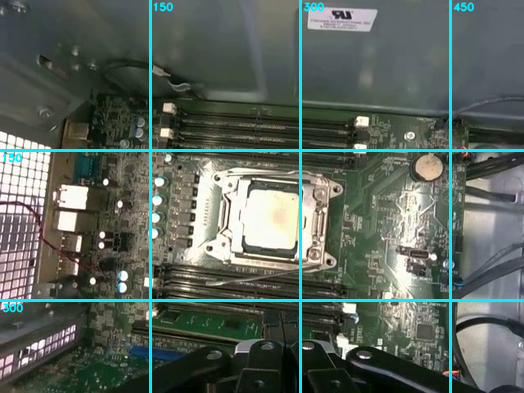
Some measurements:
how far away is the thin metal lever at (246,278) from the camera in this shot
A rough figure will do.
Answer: ~25 centimetres.
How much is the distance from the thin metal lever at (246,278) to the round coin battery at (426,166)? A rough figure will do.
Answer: ~16 centimetres.
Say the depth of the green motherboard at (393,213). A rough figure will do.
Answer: ~25 centimetres.
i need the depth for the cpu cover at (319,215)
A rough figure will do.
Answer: ~25 centimetres.
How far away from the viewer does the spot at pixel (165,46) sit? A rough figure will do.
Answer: ~19 centimetres.
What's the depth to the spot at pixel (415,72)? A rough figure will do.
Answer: ~19 centimetres.
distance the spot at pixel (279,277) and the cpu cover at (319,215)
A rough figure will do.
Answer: ~6 centimetres.
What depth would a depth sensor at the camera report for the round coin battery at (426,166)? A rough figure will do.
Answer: ~24 centimetres.
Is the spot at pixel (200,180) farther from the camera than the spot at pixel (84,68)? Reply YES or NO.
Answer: YES.
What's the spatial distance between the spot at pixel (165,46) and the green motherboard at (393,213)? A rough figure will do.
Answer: ~20 centimetres.
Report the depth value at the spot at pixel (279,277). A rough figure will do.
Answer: ~25 centimetres.
